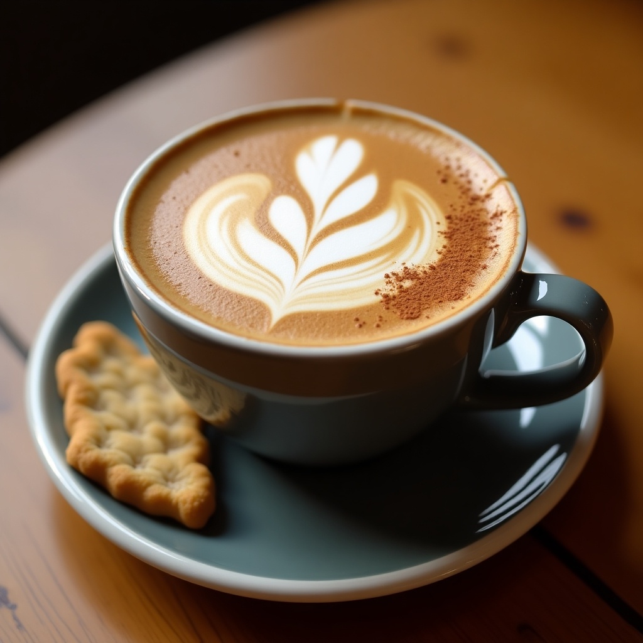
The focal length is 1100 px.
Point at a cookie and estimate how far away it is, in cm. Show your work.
Position in the image: (133, 427)
Edge pixels: (75, 337), (198, 528)
Apparent size = √((198 - 75)² + (528 - 337)²) = 227 px
Real size ≈ 6.1 cm
Distance = focal length · real size / apparent size = 1100 · 6.1 / 227 = 29.6 cm
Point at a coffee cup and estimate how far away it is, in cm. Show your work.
Position in the image: (337, 276)
Edge pixels: (117, 230), (611, 334)
Apparent size = √((611 - 117)² + (334 - 230)²) = 505 px
Real size ≈ 13.1 cm
Distance = focal length · real size / apparent size = 1100 · 13.1 / 505 = 28.5 cm
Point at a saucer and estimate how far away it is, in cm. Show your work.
Position in the image: (343, 503)
Edge pixels: (46, 464), (566, 488)
Apparent size = √((566 - 46)² + (488 - 464)²) = 521 px
Real size ≈ 13.5 cm
Distance = focal length · real size / apparent size = 1100 · 13.5 / 521 = 28.5 cm
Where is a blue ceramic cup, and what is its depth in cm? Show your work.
Position in the image: (360, 374)
Edge pixels: (152, 351), (607, 347)
Apparent size = √((607 - 152)² + (351 - 347)²) = 455 px
Real size ≈ 11.2 cm
Distance = focal length · real size / apparent size = 1100 · 11.2 / 455 = 27.1 cm
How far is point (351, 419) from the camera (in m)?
0.269
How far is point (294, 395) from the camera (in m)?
0.261
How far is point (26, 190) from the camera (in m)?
0.385
